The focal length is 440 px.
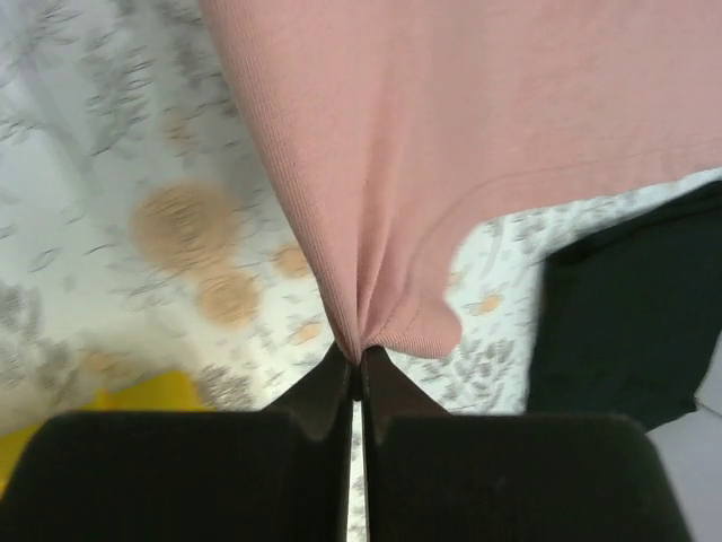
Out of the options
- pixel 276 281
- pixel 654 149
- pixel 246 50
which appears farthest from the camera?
pixel 654 149

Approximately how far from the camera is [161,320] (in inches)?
8.46

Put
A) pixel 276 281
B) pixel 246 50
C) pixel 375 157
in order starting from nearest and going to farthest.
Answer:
1. pixel 246 50
2. pixel 375 157
3. pixel 276 281

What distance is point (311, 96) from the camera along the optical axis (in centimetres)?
18.3

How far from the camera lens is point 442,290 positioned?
0.278 meters

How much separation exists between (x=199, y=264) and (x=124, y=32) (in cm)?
9.9

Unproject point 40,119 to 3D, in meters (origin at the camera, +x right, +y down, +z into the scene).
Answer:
(-0.120, -0.058, 0.163)

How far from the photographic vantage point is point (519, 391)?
36.7 centimetres

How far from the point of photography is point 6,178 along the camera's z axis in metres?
0.166

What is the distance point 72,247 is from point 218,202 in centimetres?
6.3

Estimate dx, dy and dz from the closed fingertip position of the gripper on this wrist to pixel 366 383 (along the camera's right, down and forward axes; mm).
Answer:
(2, 3, -56)

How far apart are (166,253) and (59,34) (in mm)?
91

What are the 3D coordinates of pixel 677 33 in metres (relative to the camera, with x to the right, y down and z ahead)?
(0.194, -0.149, 0.269)

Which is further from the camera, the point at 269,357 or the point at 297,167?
the point at 269,357

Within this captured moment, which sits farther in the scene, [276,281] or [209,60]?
[276,281]

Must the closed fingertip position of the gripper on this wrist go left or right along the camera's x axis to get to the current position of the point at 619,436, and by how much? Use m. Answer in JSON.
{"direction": "right", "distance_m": 0.021}

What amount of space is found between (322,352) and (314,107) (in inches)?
5.53

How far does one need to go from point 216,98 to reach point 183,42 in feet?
0.076

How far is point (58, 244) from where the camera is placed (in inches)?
7.19

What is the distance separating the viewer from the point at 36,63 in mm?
156

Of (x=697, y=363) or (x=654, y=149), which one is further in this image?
(x=697, y=363)

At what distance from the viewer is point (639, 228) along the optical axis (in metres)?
0.326

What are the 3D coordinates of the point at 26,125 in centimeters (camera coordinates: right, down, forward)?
(-12.4, -5.6, 16.2)

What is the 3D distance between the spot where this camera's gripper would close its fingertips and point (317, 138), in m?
0.088

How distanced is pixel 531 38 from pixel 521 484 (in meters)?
0.258

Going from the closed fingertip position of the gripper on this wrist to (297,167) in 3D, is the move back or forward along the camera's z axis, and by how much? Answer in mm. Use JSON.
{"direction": "forward", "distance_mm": 40}

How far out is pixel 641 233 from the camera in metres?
0.326
